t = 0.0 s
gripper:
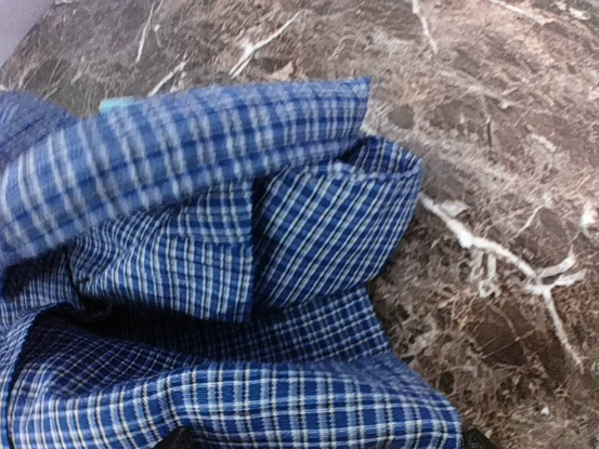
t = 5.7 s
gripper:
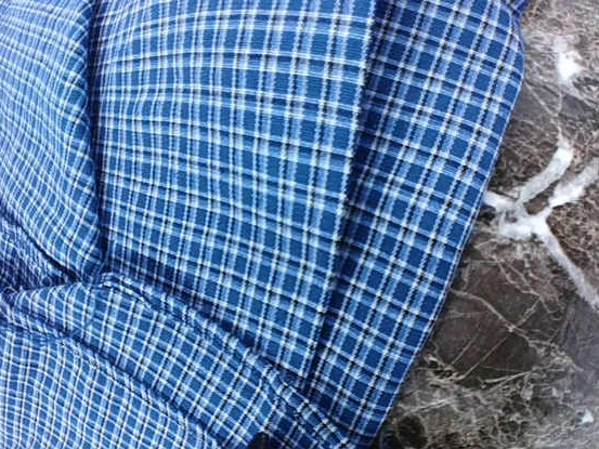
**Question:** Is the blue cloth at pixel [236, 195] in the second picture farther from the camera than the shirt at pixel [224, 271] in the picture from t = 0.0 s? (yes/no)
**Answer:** No

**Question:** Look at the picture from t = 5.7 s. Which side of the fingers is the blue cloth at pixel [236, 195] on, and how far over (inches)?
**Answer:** Left: 0.9 in

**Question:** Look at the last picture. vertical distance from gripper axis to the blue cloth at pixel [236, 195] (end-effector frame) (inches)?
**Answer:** Up: 2.5 in

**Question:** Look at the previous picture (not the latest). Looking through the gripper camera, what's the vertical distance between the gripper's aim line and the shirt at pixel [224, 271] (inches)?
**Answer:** Up: 1.2 in

